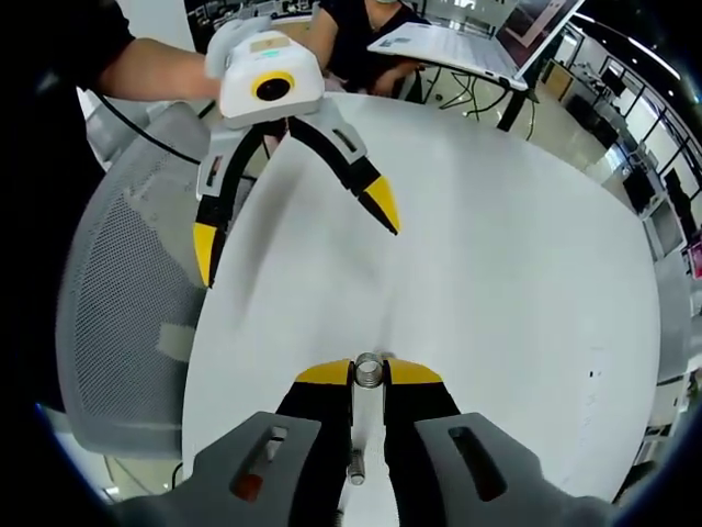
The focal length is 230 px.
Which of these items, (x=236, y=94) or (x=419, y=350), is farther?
(x=419, y=350)

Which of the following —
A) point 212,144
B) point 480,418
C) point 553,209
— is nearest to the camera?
point 480,418

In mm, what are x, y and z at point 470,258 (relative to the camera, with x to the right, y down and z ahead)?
(134, -1, 264)

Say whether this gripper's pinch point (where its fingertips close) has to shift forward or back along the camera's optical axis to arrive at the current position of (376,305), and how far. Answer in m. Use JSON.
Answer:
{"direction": "forward", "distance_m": 0.113}

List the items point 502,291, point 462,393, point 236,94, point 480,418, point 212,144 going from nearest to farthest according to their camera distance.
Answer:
1. point 480,418
2. point 236,94
3. point 212,144
4. point 462,393
5. point 502,291

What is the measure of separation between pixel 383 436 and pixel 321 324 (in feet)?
0.446

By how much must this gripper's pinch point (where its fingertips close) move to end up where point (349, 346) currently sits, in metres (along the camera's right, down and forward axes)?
(-0.016, 0.025, 0.096)

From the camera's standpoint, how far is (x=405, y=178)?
1.016ft

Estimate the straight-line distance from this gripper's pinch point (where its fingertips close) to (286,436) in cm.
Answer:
8.4

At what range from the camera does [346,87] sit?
0.716 m

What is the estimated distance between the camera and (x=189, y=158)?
0.206m

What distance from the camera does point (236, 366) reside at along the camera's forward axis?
0.204m

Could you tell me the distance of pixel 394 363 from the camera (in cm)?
10.3

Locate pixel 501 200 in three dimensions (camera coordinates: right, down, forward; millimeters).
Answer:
(219, -92, 306)

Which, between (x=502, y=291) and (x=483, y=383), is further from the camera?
(x=502, y=291)

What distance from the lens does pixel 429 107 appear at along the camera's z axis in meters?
0.400

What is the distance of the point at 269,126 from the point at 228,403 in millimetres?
275

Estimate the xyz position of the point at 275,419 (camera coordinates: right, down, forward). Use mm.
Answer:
(-25, 47, 53)

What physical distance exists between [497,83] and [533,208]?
0.214 m

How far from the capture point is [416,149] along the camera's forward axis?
1.104 feet

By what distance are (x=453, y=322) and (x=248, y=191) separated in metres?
0.316

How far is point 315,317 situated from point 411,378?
0.162m

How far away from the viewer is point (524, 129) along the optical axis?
4.987 ft

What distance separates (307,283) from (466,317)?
7.10 inches

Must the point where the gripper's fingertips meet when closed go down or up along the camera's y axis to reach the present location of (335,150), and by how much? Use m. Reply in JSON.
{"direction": "up", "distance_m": 0.148}

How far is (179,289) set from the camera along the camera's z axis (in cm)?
22.0
